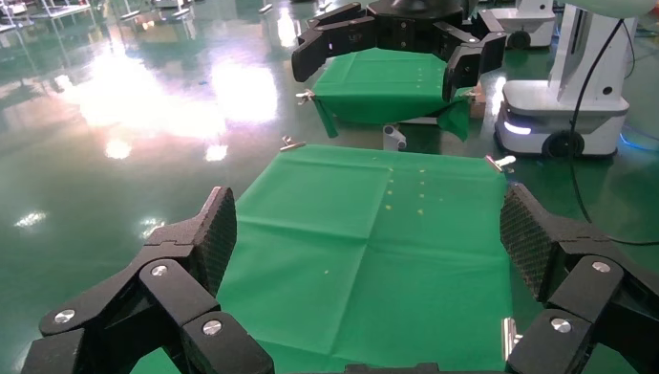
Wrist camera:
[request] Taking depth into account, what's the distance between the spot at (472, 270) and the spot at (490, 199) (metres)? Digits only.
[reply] 0.227
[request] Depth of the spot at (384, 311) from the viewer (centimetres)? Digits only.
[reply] 67.3
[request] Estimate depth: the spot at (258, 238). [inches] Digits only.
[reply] 32.2
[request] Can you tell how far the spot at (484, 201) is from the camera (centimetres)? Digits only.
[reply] 89.6
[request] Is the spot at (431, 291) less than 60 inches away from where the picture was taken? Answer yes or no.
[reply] Yes.
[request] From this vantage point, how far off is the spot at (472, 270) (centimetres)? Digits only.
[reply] 73.4
